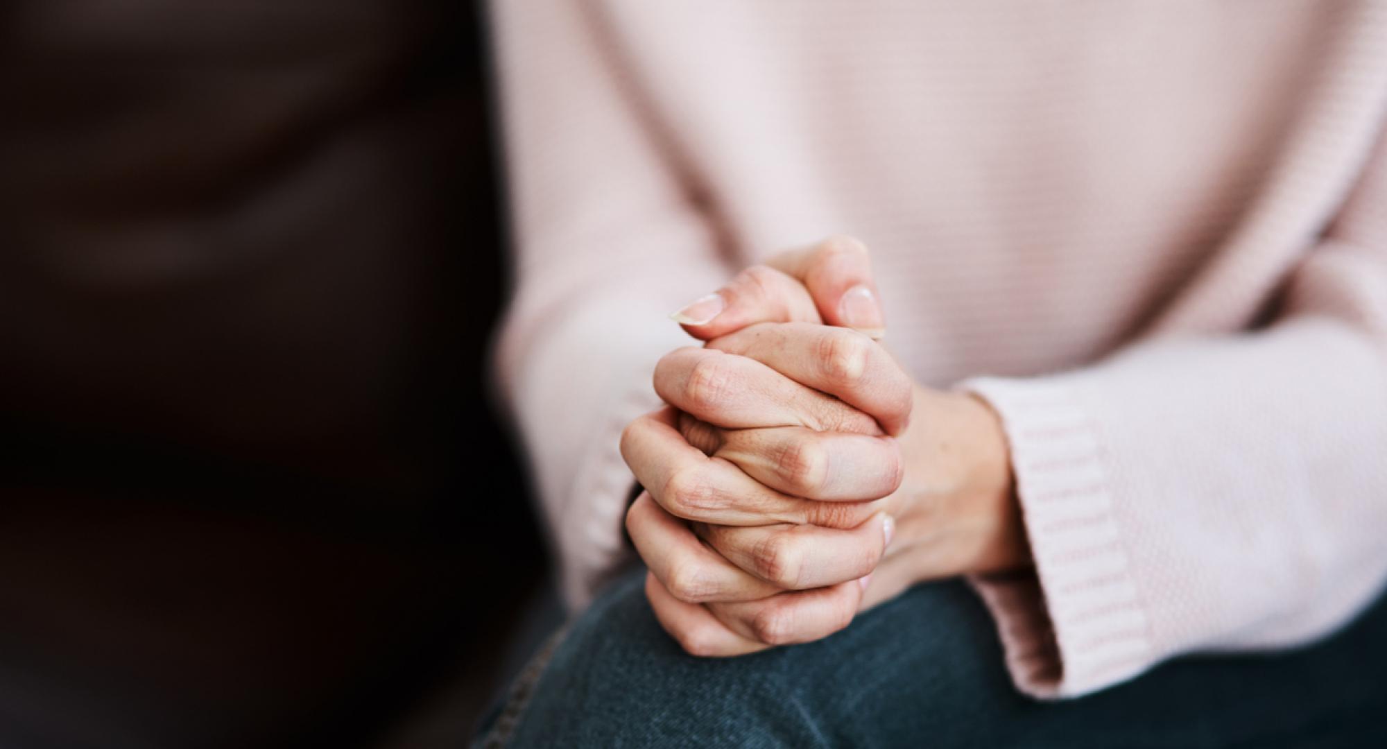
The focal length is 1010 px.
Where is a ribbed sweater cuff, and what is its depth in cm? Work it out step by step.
Position in the image: (1066, 549)
Edges: (1033, 380), (1083, 691)
Size in pixels = √((1083 - 1033)² + (691 - 380)²) = 315 px
Physical size ≈ 9.0 cm
Distance = focal length × physical size / size in pixels = 1010 × 9.0 / 315 = 28.9 cm
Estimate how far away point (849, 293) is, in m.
0.276
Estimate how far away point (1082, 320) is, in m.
0.408
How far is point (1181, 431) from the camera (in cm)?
29.8
